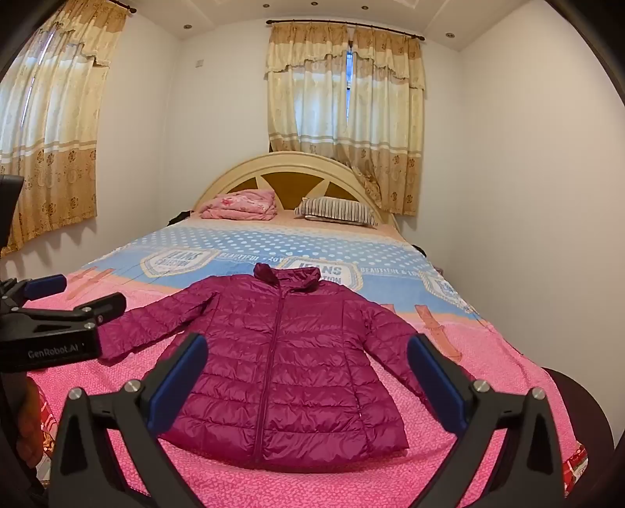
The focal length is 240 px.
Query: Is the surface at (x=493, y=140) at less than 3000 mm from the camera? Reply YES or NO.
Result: YES
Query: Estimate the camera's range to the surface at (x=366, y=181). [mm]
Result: Roughly 1945 mm.
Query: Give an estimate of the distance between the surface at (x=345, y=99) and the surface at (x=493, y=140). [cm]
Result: My estimate is 129.5 cm.
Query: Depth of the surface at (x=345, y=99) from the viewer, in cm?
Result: The camera is 171.6 cm from the surface at (x=345, y=99).
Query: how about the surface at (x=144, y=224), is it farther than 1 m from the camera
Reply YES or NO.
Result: YES
